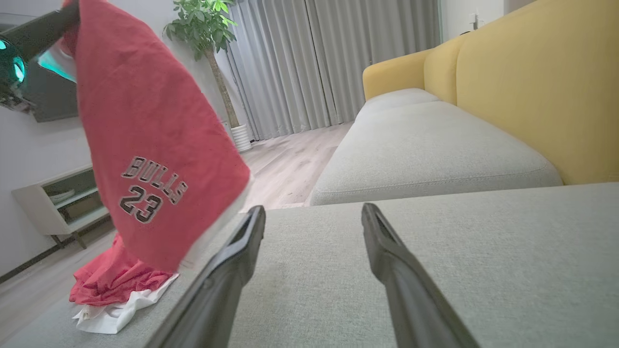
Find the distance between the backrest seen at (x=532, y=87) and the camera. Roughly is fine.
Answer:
23 inches
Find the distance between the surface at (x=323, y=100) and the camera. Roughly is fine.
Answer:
143 inches
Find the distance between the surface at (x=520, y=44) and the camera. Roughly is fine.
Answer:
24 inches
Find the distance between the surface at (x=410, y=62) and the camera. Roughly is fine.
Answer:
92 inches
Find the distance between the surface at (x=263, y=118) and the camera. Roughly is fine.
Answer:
158 inches
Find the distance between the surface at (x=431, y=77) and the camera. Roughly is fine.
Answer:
76 inches
